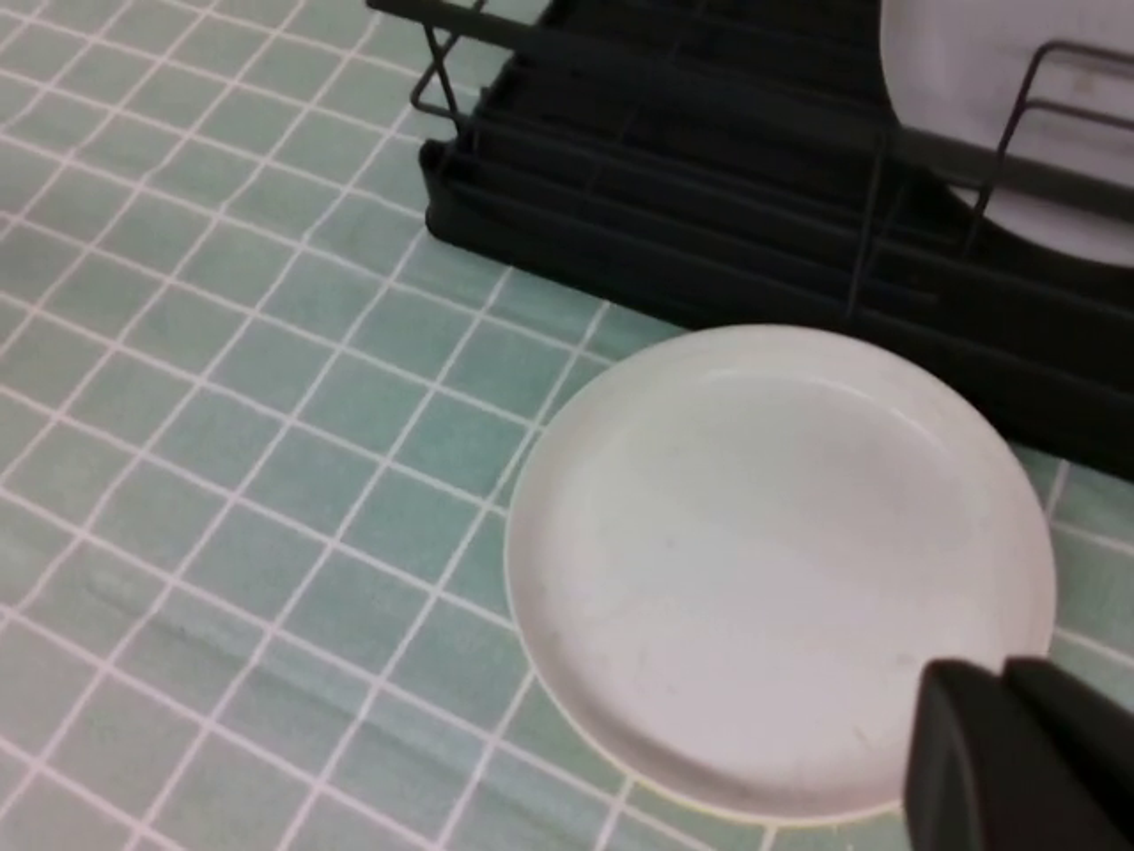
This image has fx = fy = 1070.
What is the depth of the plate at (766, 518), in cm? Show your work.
Physical span ≈ 19.6 cm
Edges: (593, 743), (945, 386)
Apparent span = √((945 - 593)² + (743 - 386)²) = 501 px
Distance = focal length × physical span / apparent span = 1070 × 19.6 / 501 = 41.9 cm
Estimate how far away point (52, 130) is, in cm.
58.5
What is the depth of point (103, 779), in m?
0.409
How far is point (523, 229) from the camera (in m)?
0.493
